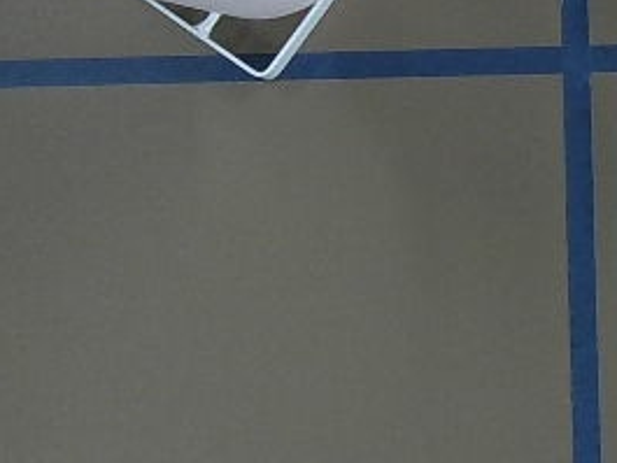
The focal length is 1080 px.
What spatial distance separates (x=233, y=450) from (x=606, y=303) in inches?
5.64

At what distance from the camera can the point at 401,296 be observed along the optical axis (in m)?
0.392

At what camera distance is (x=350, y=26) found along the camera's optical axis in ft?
1.279

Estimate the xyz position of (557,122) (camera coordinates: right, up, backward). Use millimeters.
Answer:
(89, 39, -379)

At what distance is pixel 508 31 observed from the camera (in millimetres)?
380

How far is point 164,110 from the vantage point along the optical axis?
15.85 inches

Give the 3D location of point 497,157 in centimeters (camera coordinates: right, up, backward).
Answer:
(6.7, 2.6, -38.3)

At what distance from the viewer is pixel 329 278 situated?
1.298ft

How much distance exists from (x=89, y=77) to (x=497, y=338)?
0.175 m

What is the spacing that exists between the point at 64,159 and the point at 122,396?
8.8 cm

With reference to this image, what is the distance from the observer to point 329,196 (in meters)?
0.394

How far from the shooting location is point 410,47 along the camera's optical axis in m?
0.386

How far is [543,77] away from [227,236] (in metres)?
0.128

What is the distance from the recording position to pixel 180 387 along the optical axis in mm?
407

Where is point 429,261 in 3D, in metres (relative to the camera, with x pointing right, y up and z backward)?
(0.043, -0.011, -0.389)

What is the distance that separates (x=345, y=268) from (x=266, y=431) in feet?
0.212

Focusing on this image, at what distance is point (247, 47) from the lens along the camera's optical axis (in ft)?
1.294

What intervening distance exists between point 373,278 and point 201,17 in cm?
11.3
